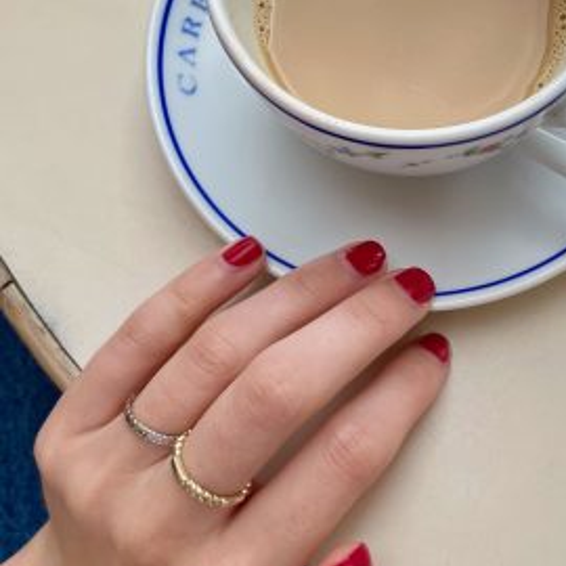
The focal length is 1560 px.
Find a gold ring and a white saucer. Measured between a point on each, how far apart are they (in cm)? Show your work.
Gold ring: pixel (198, 487), depth ~ 40.2 cm
White saucer: pixel (357, 204), depth ~ 42.5 cm
Difference across the image ~ 8.3 cm
Depth difference = 42.5 - 40.2 = 2.3 cm
Total distance = sqrt(difference across the image**2 + depth difference**2) = sqrt(8.3**2 + 2.3**2) = 8.6 cm
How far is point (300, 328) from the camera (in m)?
0.413
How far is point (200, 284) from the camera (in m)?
0.413
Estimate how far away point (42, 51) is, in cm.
44.6
